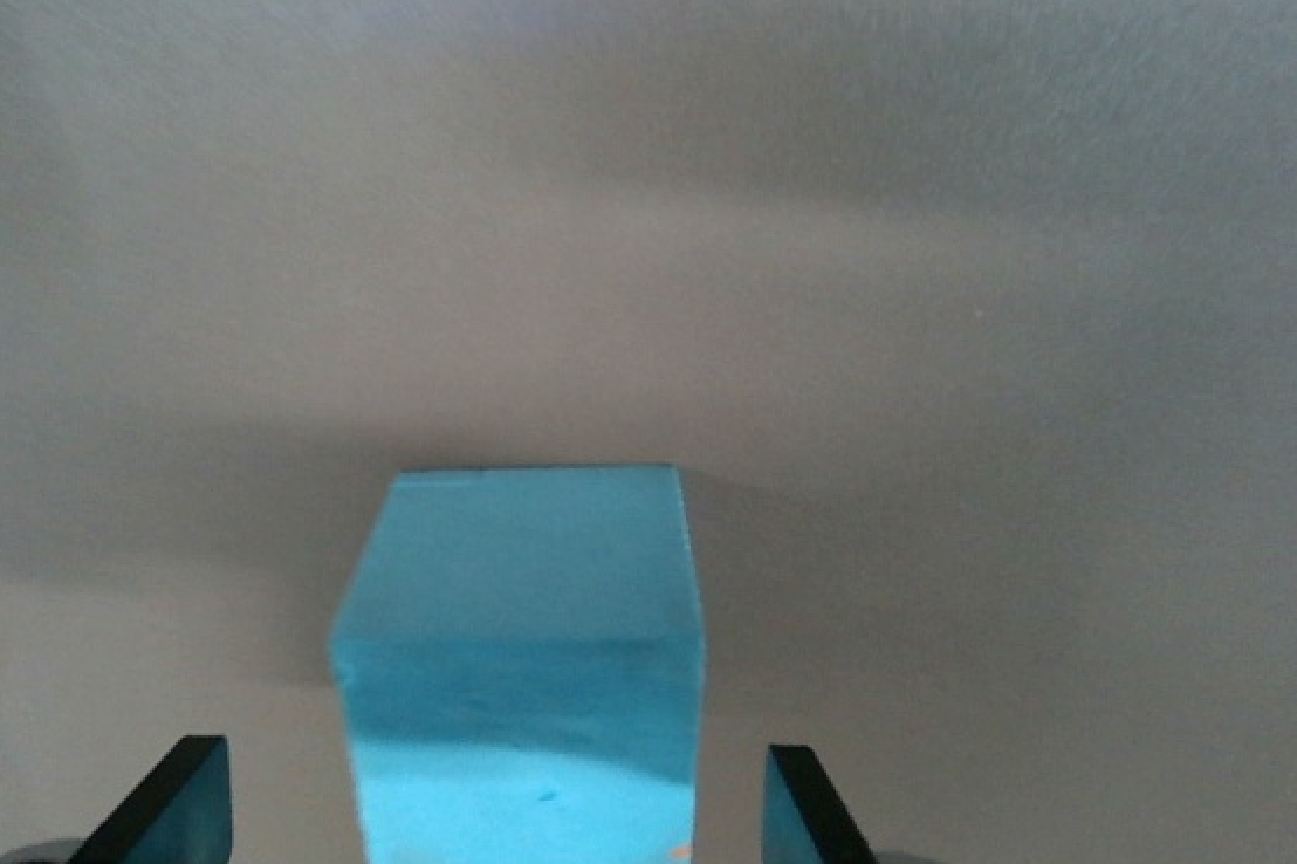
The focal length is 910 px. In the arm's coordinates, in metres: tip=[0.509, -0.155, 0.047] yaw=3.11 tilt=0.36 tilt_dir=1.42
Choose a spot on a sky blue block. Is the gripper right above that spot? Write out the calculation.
Sky blue block: pixel (520, 675)
Spot straight below the gripper: (498, 788)
Gap right in the image ≈ 0.005 m
Gap up in the image ≈ 0.026 m
Image right, in the arm's axes = (cos(yaw), sin(yaw)) = (cos(3.11), sin(3.11)) = (-1.000, 0.032)
Image up, in the arm's axes = (-sin(yaw), cos(yaw)) = (-0.032, -1.000)
Move = gap right × image right + gap up × image up = 0.005 × (-1.000, 0.032) + 0.026 × (-0.032, -1.000) = (-0.006, -0.026) m
Goal = tip + move = (0.509, -0.155) + (-0.006, -0.026) = (0.503, -0.181) m
Length of the move = √((-0.006)² + (-0.026)²) = 0.027 m
Lined up (within 0.02 m)? 0.027 ≥ 0.02, so no
